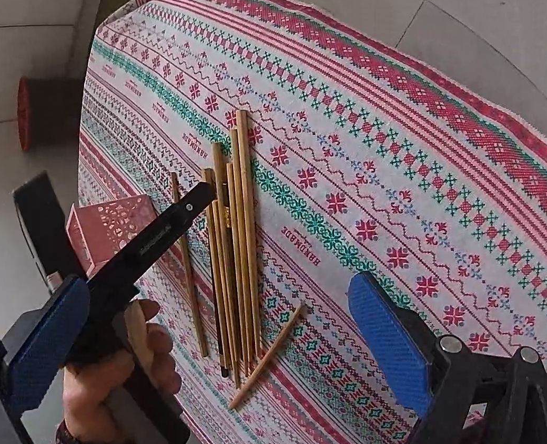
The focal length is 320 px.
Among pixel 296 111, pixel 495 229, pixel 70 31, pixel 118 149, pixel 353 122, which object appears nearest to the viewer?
pixel 495 229

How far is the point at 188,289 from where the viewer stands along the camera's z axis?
0.368 meters

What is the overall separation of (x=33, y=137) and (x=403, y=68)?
1.020 meters

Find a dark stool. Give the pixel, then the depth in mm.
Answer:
[40, 114], 744 mm

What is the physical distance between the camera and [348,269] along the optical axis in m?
0.231

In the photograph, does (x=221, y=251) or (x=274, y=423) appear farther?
(x=274, y=423)

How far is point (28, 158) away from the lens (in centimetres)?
85.4

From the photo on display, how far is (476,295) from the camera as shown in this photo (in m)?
0.171

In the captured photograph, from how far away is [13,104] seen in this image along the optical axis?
85.6cm

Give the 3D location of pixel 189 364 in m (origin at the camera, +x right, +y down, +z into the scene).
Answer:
(-0.116, 0.215, 0.436)

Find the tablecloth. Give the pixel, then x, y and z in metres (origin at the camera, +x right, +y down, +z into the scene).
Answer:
(409, 176), at (0.084, -0.026, 0.184)

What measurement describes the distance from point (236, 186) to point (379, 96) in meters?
0.141

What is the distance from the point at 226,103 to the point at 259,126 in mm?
42

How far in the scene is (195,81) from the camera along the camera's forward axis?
0.279m

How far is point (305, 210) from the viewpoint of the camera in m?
0.243

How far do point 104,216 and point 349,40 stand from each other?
1.021 feet

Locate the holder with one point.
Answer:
(109,229)

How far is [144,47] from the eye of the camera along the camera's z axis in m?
0.324

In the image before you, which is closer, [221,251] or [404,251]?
[404,251]

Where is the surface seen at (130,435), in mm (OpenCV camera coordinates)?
(-87, 148, 168)
